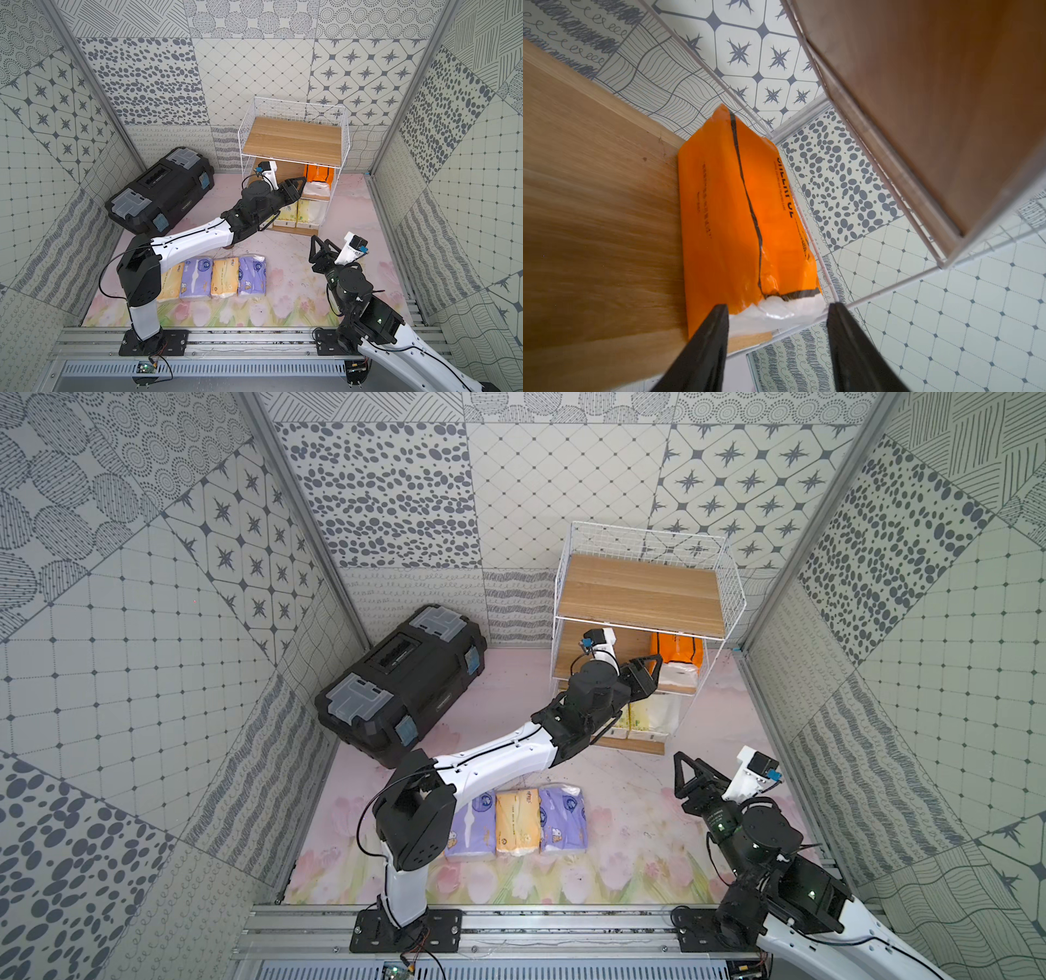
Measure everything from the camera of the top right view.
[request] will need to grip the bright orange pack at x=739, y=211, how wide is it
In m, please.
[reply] 0.086 meters
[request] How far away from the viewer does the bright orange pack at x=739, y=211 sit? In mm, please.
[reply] I'd estimate 138 millimeters.
